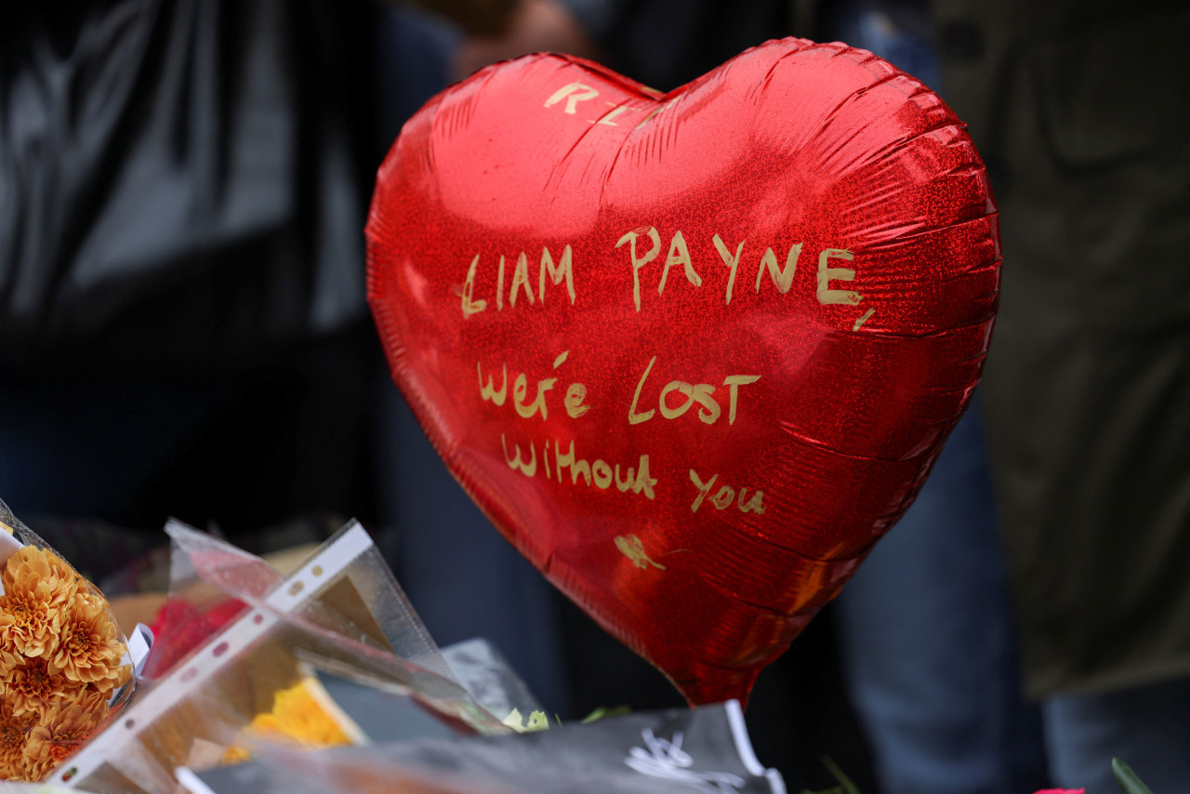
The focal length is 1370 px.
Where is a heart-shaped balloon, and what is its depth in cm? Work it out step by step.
Location: (687, 330)
Edges: (463, 82), (878, 535)
Size in the image = √((878 − 463)² + (535 − 82)²) = 614 px
Real size ≈ 40.0 cm
Distance = focal length × real size / size in the image = 1370 × 40.0 / 614 = 89.3 cm
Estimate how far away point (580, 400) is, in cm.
92.2
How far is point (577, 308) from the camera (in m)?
0.912
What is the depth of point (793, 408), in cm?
85.1
